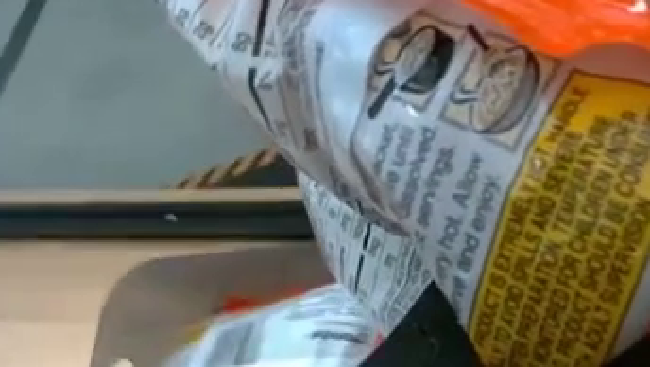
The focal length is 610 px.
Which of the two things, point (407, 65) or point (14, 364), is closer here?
point (407, 65)

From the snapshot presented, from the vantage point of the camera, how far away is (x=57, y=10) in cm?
200.0

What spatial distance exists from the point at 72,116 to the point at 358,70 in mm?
1817

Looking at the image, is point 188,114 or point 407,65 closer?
point 407,65

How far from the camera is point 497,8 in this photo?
73 millimetres

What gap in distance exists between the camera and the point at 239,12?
0.308ft

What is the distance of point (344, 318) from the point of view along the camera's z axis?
25.4 cm

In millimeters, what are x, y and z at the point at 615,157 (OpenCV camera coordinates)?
(32, -3, 63)

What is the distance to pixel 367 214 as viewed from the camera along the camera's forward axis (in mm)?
88

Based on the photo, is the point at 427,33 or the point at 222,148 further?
the point at 222,148

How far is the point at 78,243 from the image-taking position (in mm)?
439

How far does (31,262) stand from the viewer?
445 millimetres

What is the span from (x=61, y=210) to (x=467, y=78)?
41.4cm

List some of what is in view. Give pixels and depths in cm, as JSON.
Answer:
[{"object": "orange-and-white Maruchan packet", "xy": [488, 171], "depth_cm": 7.0}]

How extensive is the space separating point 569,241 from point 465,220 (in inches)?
0.50

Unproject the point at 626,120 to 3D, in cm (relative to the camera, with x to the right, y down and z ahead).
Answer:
(3.3, -0.7, 6.3)

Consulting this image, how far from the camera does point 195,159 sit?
1.572 metres

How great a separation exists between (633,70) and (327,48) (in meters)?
0.040
